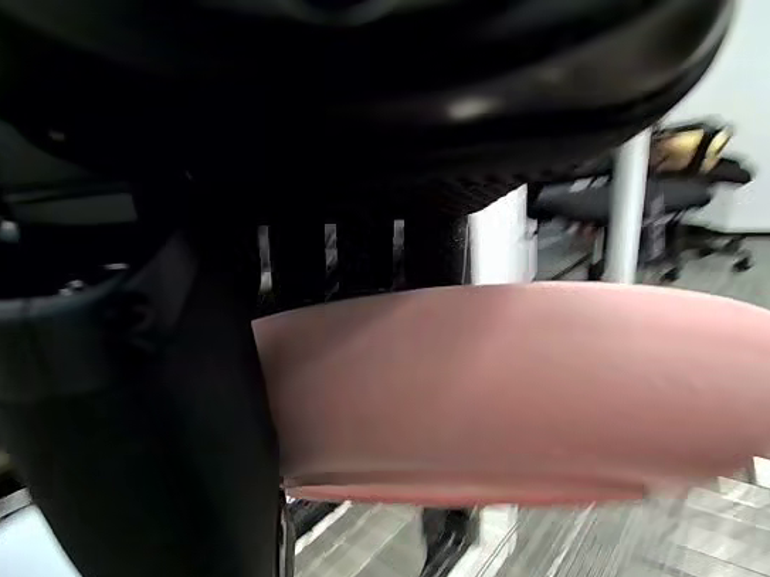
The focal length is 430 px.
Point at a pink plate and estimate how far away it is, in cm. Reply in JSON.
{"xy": [511, 390], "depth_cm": 7.5}
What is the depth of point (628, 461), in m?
0.076
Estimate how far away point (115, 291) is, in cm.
4.6
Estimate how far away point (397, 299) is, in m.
0.084
